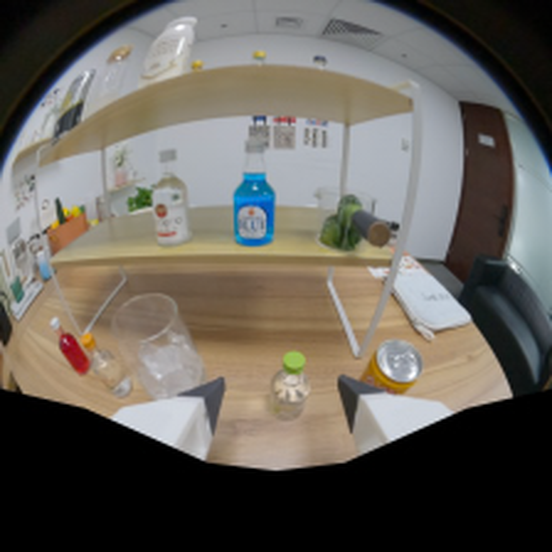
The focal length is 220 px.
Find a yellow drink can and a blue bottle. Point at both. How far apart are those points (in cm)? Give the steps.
Yellow drink can: at (395, 365), depth ≈ 15.7 cm
Blue bottle: at (255, 203), depth ≈ 18.0 cm
Offset across the image ≈ 18.9 cm
Depth offset = 18.0 − 15.7 = 2.3 cm
Distance = √(offset across the image² + depth offset²) = √(18.9² + 2.3²) = 19.0 cm
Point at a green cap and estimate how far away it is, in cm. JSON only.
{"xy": [294, 361], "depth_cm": 16.0}
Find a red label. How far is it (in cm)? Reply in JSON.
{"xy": [171, 210], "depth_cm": 17.9}
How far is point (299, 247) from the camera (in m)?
0.202
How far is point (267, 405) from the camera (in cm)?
21.8
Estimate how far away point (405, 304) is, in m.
0.360
